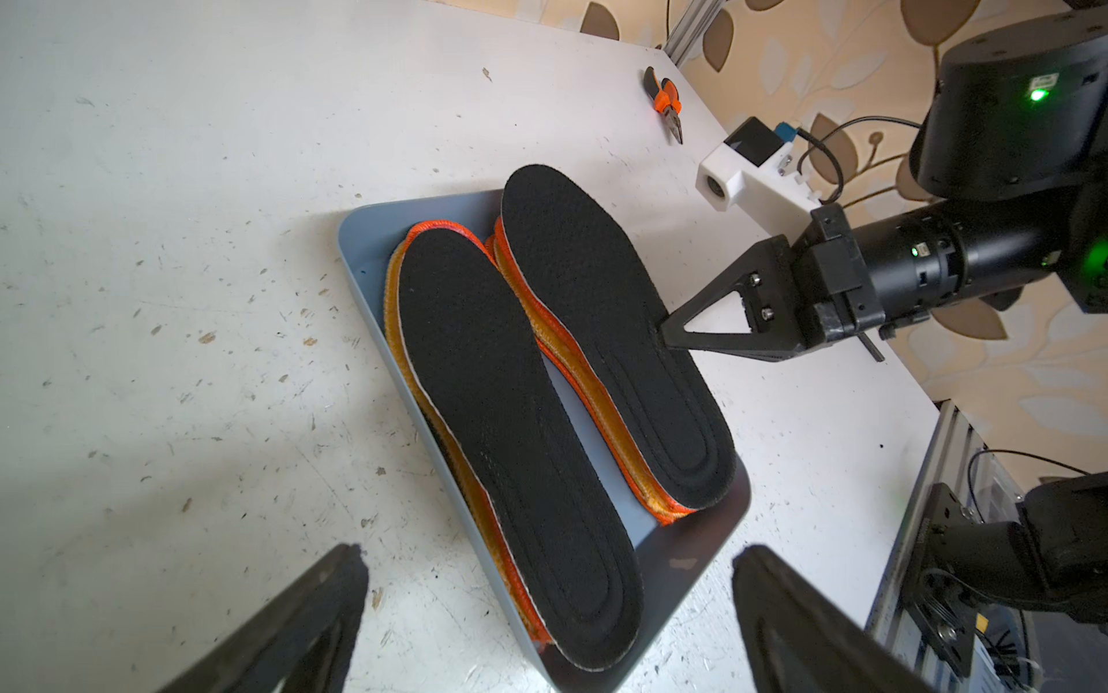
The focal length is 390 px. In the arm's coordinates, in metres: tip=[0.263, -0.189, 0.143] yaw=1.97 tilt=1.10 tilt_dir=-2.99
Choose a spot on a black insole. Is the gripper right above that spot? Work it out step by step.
Black insole: pixel (475, 354)
Spot straight below the gripper: (439, 588)
Offset right in the picture: about -0.005 m, ignoring height (the point only appears right of the landing spot because of the viewpoint)
Offset up in the picture: about 0.104 m
Picture right, in the arm's axes = (cos(yaw), sin(yaw)) = (cos(1.97), sin(1.97)) = (-0.389, 0.921)
Picture up, in the arm's axes = (-sin(yaw), cos(yaw)) = (-0.921, -0.389)
Move = offset right * picture right + offset up * picture up = -0.005 * (-0.389, 0.921) + 0.104 * (-0.921, -0.389) = (-0.094, -0.045) m
Target = tip + move = (0.263, -0.189) + (-0.094, -0.045) = (0.169, -0.234) m
Distance to move = sqrt((-0.094)^2 + (-0.045)^2) = 0.104 m
Lined up (within 0.02 m)? 0.104 >= 0.02, so no
